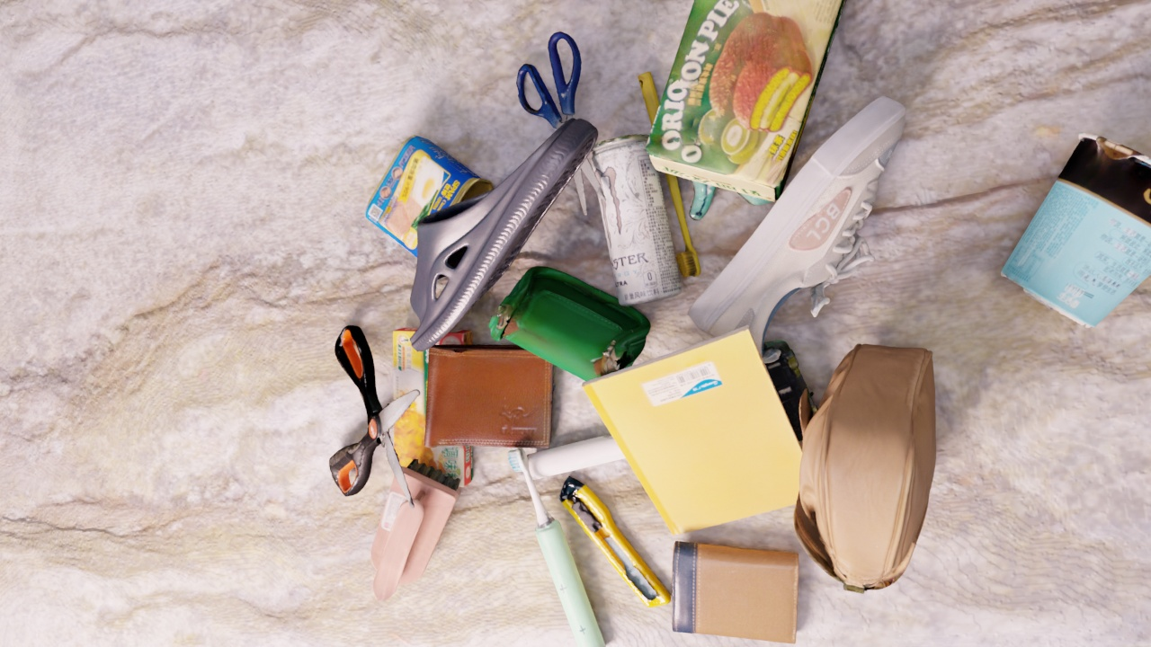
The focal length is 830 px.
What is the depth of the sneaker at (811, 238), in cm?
68.1
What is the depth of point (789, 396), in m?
0.710
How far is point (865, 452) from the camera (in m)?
0.589
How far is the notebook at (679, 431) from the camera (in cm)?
70.9
